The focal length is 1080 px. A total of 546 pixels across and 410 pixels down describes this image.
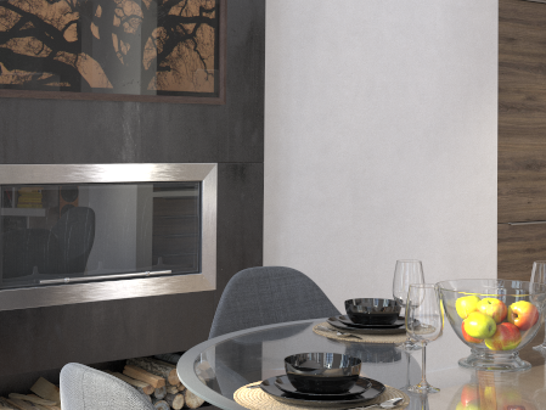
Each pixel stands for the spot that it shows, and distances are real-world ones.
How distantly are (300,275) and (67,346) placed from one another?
3.25 ft

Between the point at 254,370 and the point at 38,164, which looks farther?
the point at 38,164

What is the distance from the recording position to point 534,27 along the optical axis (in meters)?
6.11

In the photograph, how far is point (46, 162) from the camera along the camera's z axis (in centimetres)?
387

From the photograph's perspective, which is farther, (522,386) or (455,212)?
(455,212)

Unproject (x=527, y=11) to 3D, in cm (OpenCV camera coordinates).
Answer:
(144, -110, 606)

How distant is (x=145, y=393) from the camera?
421cm

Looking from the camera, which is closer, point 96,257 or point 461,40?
point 96,257

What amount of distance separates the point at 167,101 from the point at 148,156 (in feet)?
0.73

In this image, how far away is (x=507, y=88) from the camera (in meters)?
5.98

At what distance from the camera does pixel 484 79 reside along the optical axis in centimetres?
586

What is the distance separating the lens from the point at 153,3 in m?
4.10

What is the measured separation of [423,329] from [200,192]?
2.15m

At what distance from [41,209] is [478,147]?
278 cm

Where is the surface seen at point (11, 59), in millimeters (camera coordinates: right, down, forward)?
(-918, -511, 3742)

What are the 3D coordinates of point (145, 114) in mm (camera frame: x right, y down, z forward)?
(-491, -346, 4124)

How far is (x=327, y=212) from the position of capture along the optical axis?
5177 mm

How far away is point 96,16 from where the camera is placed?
3945 mm

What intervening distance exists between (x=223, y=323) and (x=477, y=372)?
101 cm

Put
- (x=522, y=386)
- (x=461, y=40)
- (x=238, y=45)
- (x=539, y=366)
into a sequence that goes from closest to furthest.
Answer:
(x=522, y=386) → (x=539, y=366) → (x=238, y=45) → (x=461, y=40)

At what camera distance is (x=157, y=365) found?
4.34 metres

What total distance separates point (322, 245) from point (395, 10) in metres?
1.25

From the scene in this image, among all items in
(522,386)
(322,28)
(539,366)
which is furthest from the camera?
(322,28)
